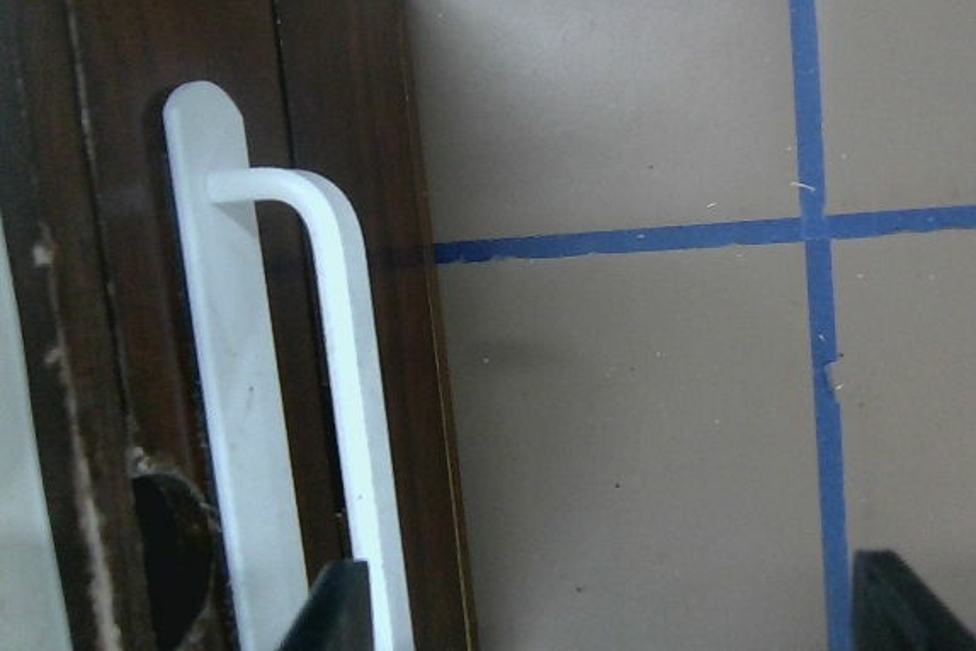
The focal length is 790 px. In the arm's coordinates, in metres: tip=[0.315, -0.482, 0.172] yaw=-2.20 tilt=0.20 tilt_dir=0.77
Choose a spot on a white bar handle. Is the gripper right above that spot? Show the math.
White bar handle: pixel (216, 186)
Going straight down, the gripper lands at: (660, 395)
Offset right in the image ~ -0.091 m
Offset up in the image ~ 0.082 m
Image right, in the arm's axes = (cos(yaw), sin(yaw)) = (cos(-2.20), sin(-2.20)) = (-0.589, -0.808)
Image up, in the arm's axes = (-sin(yaw), cos(yaw)) = (0.808, -0.589)
Move = offset right * image right + offset up * image up = -0.091 * (-0.589, -0.808) + 0.082 * (0.808, -0.589) = (0.120, 0.025) m
Goal = tip + move = (0.315, -0.482) + (0.120, 0.025) = (0.435, -0.457) m
Distance to move = sqrt(0.120**2 + 0.025**2) = 0.123 m
Lined up (within 0.02 m)? 0.123 >= 0.02, so no
